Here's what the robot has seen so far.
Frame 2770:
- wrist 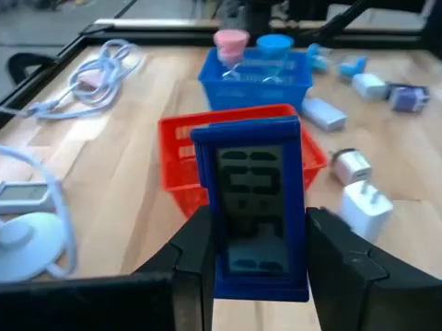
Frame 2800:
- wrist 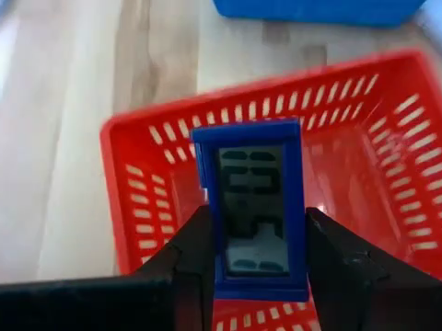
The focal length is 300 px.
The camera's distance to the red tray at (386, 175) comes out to 0.166 meters.
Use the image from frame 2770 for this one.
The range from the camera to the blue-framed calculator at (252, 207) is 0.093 meters.
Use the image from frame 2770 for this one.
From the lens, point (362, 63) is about 0.486 meters away.
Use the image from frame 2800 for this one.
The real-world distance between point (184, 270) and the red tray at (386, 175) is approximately 0.147 meters.
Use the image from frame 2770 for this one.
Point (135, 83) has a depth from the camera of 0.515 meters.
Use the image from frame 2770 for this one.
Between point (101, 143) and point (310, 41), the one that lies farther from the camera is point (310, 41).
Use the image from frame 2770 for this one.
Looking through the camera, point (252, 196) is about 0.092 meters away.
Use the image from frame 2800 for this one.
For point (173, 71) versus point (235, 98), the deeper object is point (173, 71).
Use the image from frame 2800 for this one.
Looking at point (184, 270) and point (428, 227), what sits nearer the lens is point (184, 270).
